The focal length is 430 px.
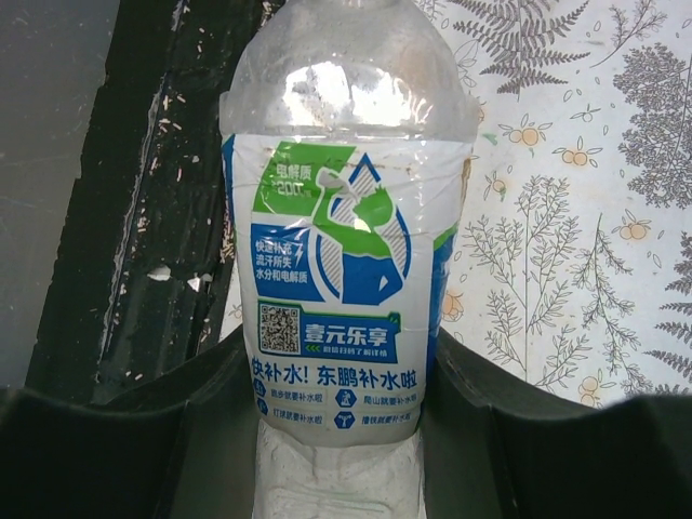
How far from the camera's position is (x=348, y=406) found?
0.096 m

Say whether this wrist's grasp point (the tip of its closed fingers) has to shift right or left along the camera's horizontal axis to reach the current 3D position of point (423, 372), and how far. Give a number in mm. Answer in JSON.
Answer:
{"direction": "right", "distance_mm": 19}

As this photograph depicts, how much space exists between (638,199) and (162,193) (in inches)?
13.35

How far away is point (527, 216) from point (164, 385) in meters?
0.264

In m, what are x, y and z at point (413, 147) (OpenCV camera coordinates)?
(0.013, -0.023, 0.085)

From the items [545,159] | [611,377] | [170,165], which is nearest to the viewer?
[611,377]

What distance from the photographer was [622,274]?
0.273m

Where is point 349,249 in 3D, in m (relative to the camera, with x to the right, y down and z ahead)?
(0.001, -0.003, 0.089)

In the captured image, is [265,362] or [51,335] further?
[51,335]

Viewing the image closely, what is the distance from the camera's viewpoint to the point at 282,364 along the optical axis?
0.096 meters

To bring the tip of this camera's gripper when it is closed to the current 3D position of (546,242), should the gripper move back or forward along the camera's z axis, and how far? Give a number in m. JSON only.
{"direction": "forward", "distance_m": 0.133}

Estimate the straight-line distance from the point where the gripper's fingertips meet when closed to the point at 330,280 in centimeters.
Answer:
6.1

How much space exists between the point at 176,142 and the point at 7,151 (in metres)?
0.147

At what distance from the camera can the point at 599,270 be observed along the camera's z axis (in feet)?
0.902

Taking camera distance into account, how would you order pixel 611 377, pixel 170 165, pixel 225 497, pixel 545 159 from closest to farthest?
pixel 225 497 < pixel 611 377 < pixel 545 159 < pixel 170 165

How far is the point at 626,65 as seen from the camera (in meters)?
0.298

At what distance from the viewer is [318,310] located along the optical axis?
92 mm

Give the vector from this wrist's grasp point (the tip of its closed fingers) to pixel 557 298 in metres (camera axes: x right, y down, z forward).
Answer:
(0.139, 0.003, 0.126)

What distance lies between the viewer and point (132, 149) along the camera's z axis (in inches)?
13.06

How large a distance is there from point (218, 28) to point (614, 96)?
309mm

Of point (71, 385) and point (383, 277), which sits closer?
point (383, 277)

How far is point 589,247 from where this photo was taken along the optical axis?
27.8cm

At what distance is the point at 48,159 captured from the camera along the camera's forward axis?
1.113 ft

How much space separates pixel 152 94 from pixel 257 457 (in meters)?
0.326

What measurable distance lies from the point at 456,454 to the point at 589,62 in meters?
0.326

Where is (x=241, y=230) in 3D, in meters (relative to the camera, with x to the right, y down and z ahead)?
(-0.023, -0.007, 0.094)

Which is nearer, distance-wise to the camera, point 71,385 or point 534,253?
point 534,253
